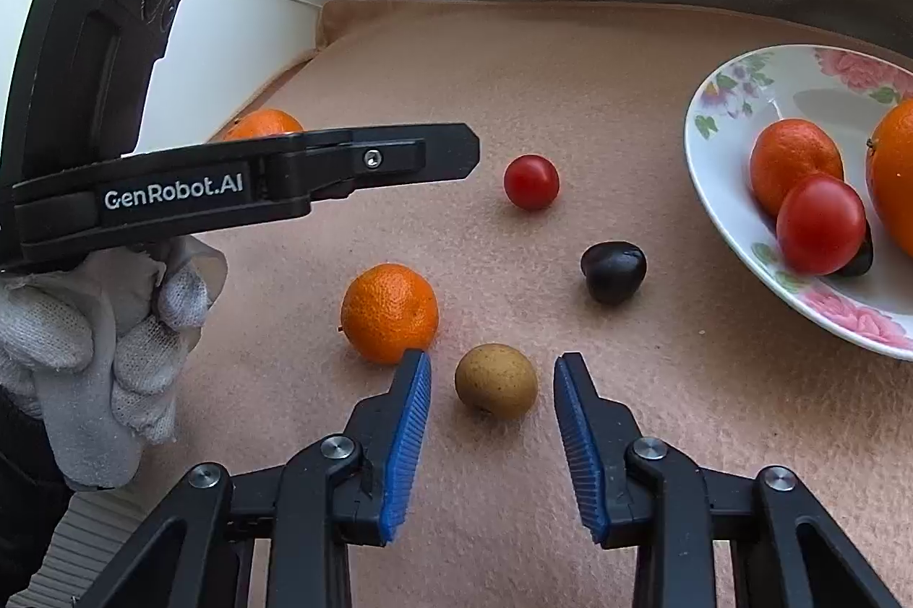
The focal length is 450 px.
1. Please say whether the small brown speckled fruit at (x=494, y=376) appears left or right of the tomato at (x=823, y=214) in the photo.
left
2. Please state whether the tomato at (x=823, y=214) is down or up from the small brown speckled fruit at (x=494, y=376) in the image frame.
up
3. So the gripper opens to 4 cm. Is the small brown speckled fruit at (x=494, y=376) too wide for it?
No.
